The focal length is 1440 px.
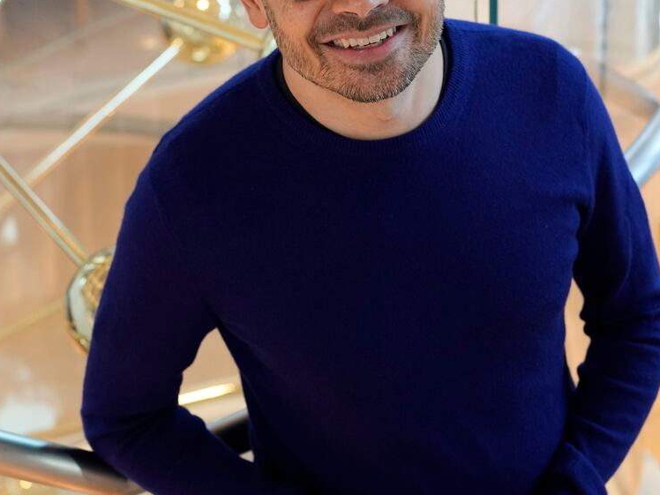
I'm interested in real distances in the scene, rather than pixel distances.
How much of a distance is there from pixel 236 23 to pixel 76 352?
2.04 ft

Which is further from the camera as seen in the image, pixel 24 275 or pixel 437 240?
pixel 24 275

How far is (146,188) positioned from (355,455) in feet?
1.02

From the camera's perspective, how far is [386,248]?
1181 millimetres

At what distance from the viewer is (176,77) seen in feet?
9.05

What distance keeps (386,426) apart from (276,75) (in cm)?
32

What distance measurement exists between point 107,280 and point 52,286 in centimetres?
124

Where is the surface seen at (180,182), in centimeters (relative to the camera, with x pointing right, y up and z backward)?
(-12, 5, -116)

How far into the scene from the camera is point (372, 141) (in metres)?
1.17

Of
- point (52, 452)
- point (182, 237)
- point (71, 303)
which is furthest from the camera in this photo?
point (71, 303)

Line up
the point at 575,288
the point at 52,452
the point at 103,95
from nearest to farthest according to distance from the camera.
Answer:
the point at 52,452 < the point at 575,288 < the point at 103,95

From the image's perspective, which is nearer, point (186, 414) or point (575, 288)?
point (186, 414)

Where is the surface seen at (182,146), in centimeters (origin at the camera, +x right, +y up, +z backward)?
(-12, 8, -117)

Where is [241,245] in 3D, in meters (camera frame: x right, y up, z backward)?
(-0.07, 0.00, -1.17)

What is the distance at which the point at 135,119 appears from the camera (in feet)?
8.69

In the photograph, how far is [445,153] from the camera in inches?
46.7

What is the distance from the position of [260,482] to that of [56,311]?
114 centimetres

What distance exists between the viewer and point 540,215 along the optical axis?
123cm

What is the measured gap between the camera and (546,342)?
51.0 inches

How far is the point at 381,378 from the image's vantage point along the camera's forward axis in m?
1.22

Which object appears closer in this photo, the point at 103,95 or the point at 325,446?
the point at 325,446

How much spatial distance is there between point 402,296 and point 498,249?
9cm

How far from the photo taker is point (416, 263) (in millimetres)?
1190
